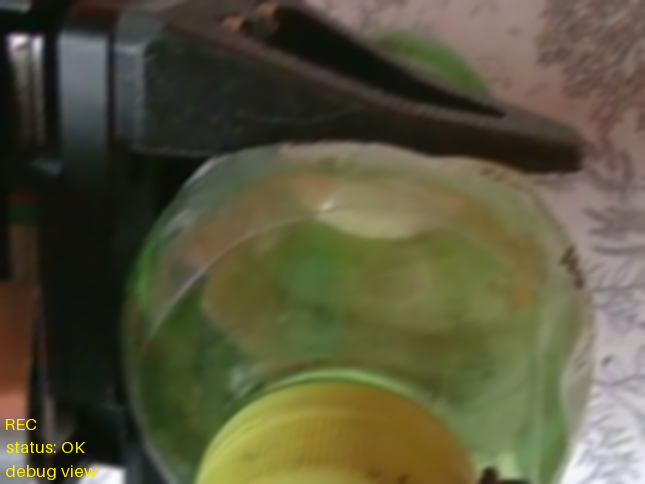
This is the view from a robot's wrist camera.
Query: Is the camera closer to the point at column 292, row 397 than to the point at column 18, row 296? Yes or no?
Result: yes
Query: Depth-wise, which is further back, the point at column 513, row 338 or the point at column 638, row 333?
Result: point at column 638, row 333
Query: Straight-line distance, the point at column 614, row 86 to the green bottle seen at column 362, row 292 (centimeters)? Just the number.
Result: 24.1
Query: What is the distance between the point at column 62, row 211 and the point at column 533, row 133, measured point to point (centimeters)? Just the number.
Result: 8.0
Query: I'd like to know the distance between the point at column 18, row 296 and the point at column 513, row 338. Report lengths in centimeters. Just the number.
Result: 6.5
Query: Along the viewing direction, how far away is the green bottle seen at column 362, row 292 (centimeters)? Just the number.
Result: 11.8
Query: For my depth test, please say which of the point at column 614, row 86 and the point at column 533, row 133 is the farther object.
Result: point at column 614, row 86
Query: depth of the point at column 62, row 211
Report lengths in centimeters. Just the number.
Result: 15.6
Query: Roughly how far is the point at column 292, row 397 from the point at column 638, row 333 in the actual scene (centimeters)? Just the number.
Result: 23.3
